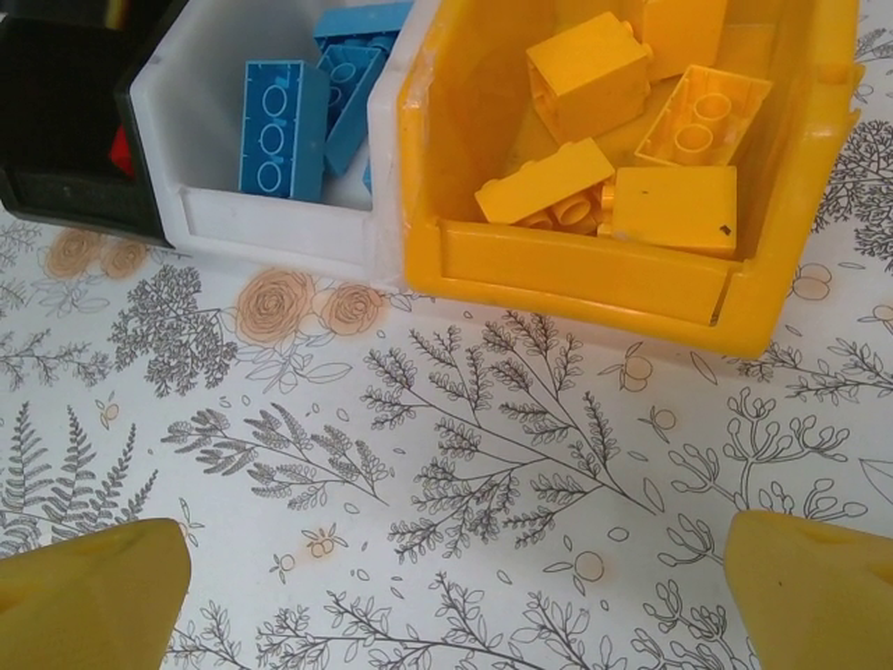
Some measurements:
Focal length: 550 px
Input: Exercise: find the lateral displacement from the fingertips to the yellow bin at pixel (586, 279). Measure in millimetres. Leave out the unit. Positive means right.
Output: 43
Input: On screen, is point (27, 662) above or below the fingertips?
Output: below
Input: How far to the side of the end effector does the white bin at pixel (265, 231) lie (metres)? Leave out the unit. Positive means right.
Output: -0.074
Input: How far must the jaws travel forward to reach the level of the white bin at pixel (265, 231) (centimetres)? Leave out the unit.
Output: 14.6
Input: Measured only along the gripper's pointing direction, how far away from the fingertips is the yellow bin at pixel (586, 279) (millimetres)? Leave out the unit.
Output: 93
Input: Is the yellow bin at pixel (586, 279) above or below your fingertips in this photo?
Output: above
